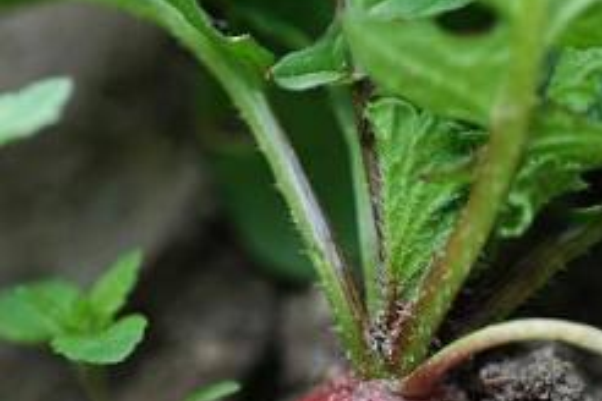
range to the green leaf at column 417, row 184:
24.6 cm
